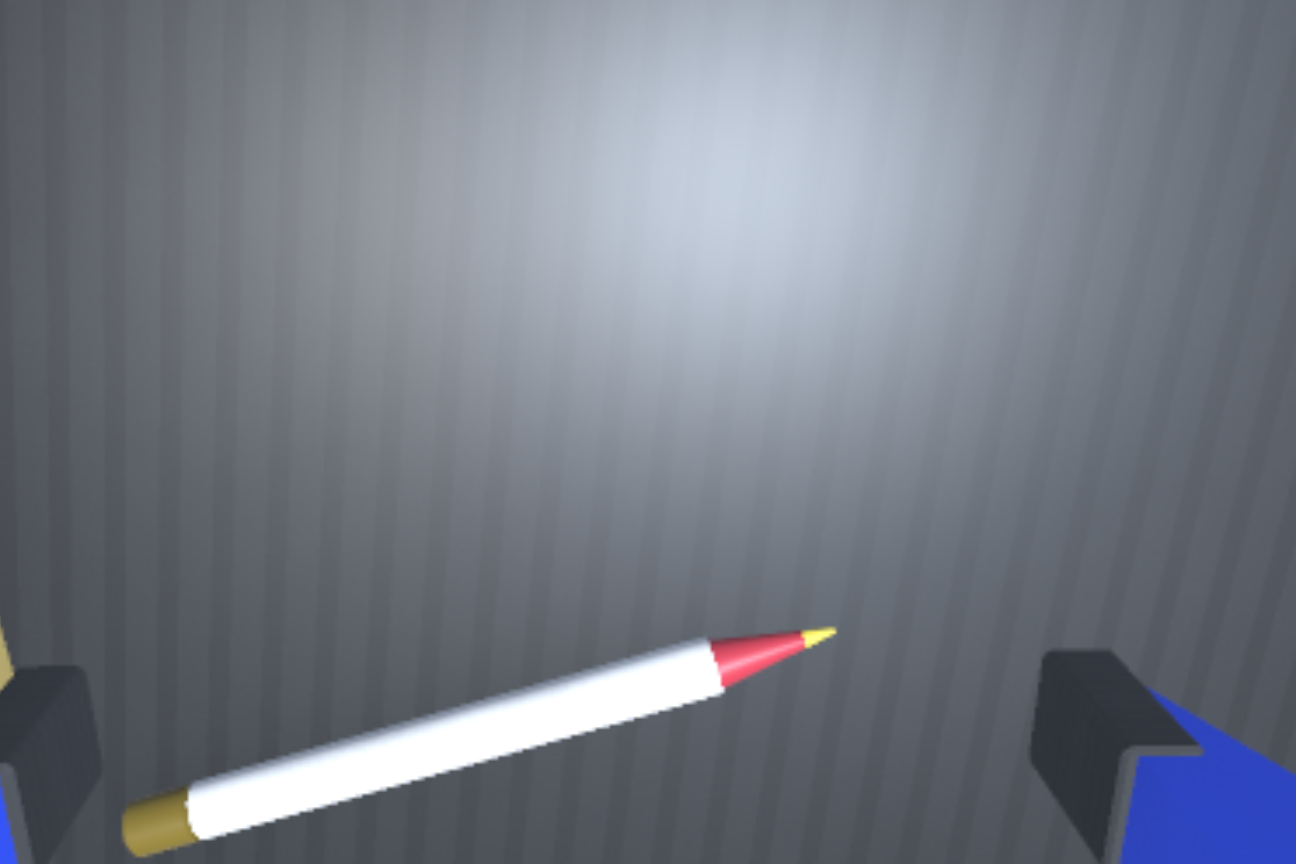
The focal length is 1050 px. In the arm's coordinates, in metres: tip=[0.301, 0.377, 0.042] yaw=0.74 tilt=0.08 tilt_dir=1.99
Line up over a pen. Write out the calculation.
Pen: pixel (451, 740)
Going straight down, the gripper lands at: (549, 536)
Error right in the picture ≈ -0.016 m
Error up in the picture ≈ -0.031 m
Picture right, in the arm's axes = (cos(yaw), sin(yaw)) = (cos(0.74), sin(0.74)) = (0.738, 0.674)
Picture up, in the arm's axes = (-sin(yaw), cos(yaw)) = (-0.674, 0.738)
Move = error right * picture right + error up * picture up = -0.016 * (0.738, 0.674) + (-0.031) * (-0.674, 0.738) = (0.009, -0.034) m
Goal = tip + move = (0.301, 0.377) + (0.009, -0.034) = (0.310, 0.343) m
Length of the move = sqrt(0.009^2 + (-0.034)^2) = 0.035 m
Lined up already (within 0.02 m)? 0.035 >= 0.02, so no
